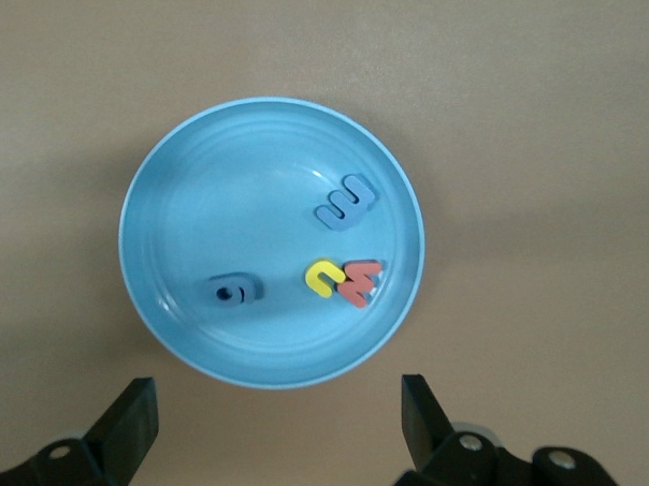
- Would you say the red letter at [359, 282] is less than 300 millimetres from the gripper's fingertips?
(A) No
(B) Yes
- B
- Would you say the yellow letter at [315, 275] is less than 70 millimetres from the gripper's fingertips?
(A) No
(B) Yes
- A
